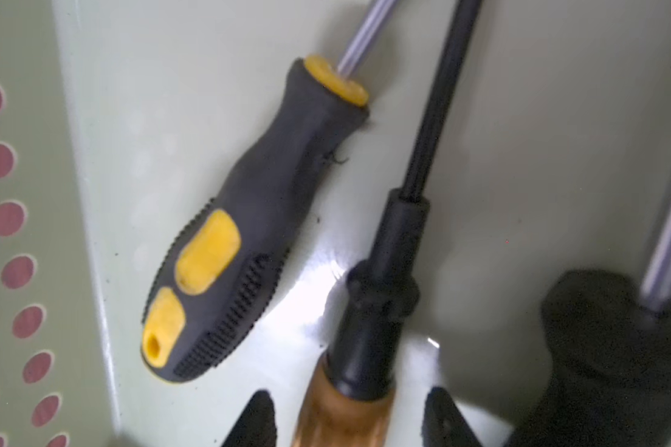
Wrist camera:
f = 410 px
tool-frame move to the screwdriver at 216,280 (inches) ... 1.1 left, then 1.1 up, then 0.4 forward
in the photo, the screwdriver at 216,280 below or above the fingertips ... above
